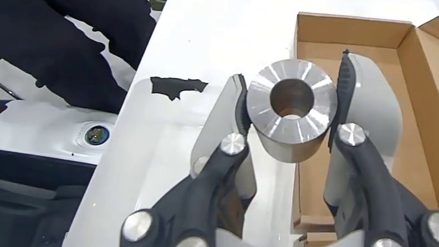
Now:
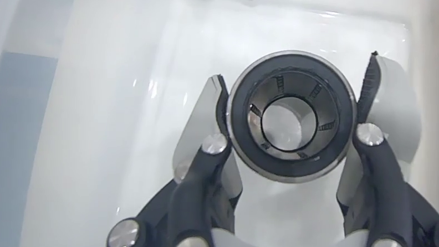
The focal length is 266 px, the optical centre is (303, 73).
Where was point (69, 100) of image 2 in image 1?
[118, 172]
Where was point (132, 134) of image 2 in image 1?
[136, 194]
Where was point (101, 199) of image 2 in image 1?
[118, 224]
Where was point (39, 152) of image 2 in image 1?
[106, 191]
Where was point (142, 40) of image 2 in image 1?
[147, 147]
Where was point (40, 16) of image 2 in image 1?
[119, 139]
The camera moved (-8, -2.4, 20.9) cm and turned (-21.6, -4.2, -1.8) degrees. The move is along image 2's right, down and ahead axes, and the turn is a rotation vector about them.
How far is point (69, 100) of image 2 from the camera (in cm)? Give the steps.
In image 1: (118, 172)
Lens distortion: too large to triangulate
Depth by eye ≈ 11.7 cm
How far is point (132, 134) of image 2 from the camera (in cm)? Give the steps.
In image 1: (136, 194)
Lens distortion: too large to triangulate
Depth by eye ≈ 15.8 cm
